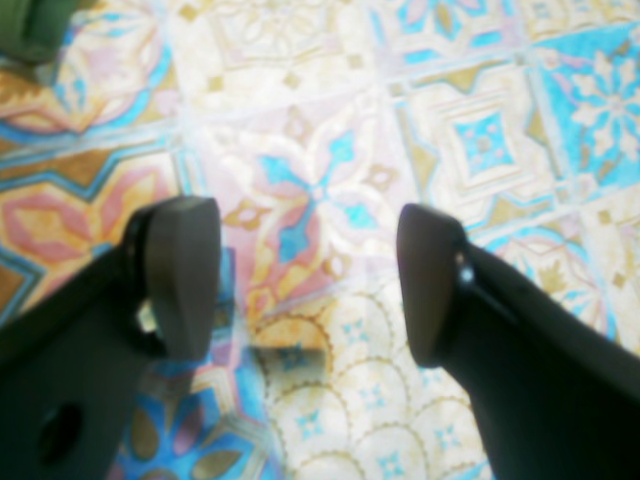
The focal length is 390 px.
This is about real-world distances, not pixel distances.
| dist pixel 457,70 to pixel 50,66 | 18.0 centimetres |
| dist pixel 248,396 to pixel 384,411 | 5.8 centimetres |
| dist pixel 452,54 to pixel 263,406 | 18.5 centimetres |
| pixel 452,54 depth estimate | 19.7 centimetres |
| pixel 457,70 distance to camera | 19.6 centimetres |
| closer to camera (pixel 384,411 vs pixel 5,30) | pixel 5,30 |
